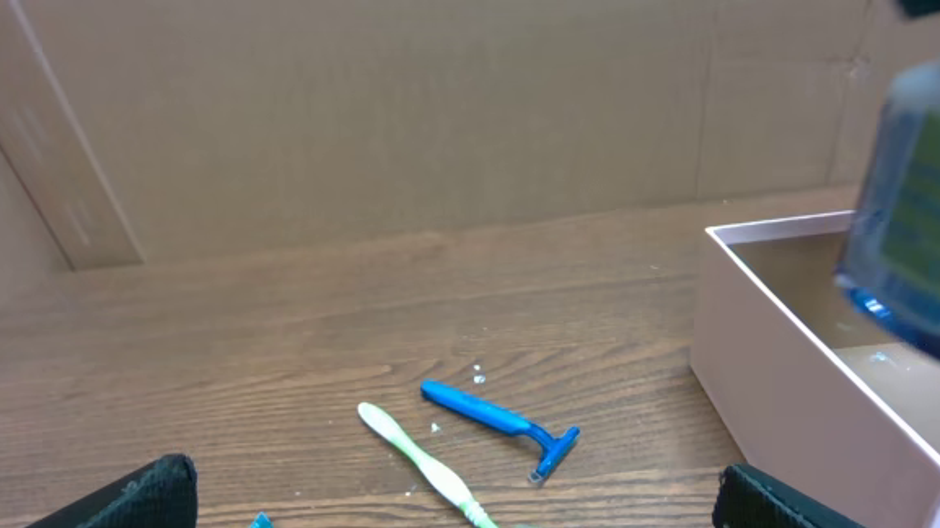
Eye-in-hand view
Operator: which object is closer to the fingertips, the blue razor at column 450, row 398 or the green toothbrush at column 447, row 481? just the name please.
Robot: green toothbrush
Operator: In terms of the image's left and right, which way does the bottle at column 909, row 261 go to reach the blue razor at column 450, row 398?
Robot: left
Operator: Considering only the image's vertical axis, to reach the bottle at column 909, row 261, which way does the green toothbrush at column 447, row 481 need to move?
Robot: up
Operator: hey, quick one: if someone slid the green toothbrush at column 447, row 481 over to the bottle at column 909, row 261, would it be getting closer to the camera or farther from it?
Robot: closer
